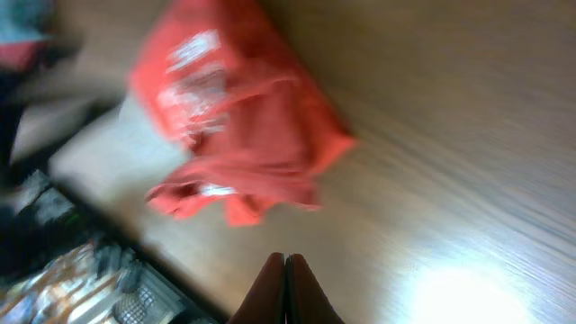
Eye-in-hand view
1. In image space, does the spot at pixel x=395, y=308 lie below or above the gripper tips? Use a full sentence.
The spot at pixel x=395, y=308 appears below the gripper tips in the shot.
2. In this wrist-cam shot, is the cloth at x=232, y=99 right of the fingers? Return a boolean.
False
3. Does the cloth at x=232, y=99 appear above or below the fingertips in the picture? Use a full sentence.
In the picture, the cloth at x=232, y=99 is above the fingertips.
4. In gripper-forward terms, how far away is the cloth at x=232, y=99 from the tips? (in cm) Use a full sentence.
The along-axis distance from the fingertips to the cloth at x=232, y=99 works out to 15.4 cm.
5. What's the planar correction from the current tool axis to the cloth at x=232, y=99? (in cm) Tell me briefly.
It's 4.2 cm left and 2.0 cm up.
